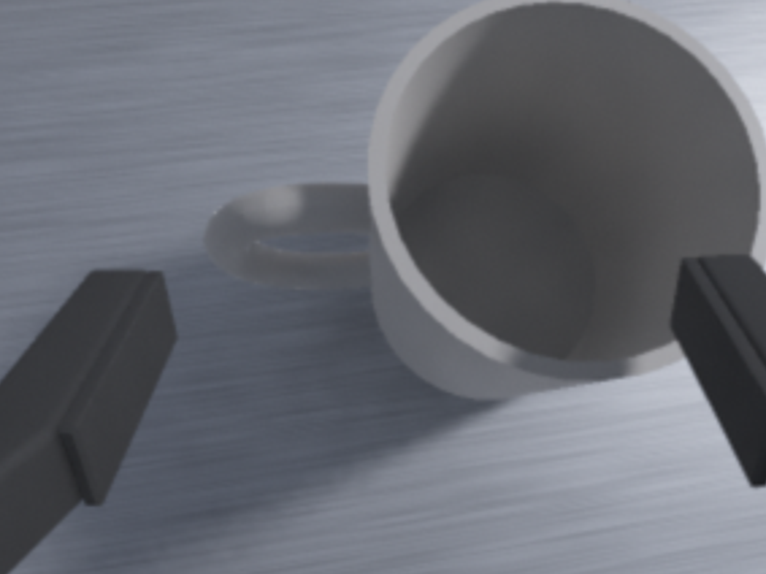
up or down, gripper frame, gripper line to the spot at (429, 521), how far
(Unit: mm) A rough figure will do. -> 114 down
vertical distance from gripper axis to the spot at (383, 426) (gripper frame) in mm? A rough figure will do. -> 96 down
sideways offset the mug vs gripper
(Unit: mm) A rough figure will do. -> 35 right
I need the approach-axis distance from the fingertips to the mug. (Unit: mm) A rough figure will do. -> 117
